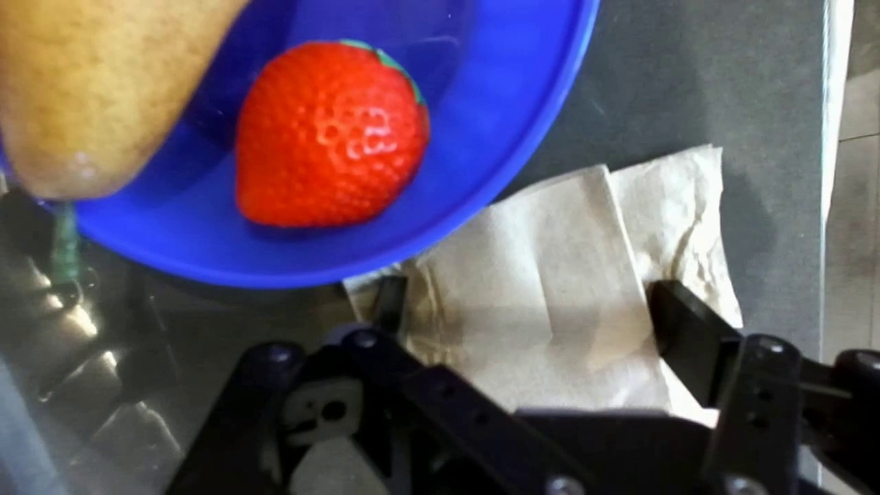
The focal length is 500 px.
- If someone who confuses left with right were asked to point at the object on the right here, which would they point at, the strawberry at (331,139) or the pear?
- the pear
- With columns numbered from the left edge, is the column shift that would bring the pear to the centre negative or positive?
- positive
